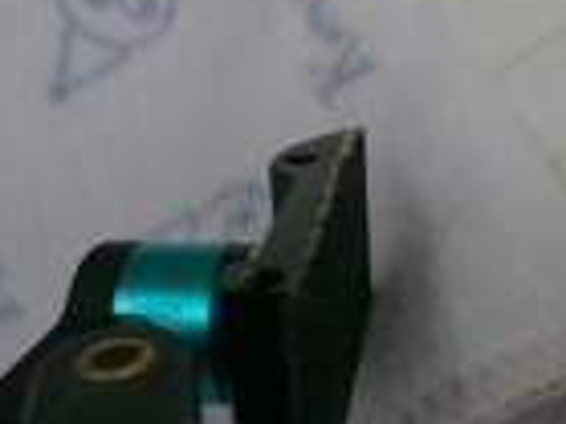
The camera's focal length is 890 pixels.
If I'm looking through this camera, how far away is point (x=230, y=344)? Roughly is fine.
Approximately 0.08 m.
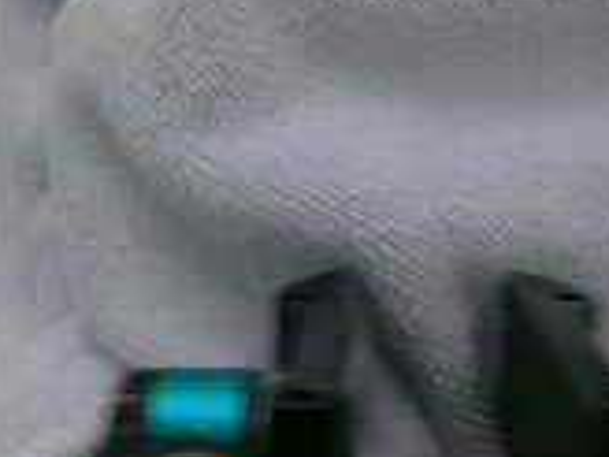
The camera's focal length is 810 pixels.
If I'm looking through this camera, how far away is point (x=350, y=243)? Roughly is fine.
Approximately 0.10 m.
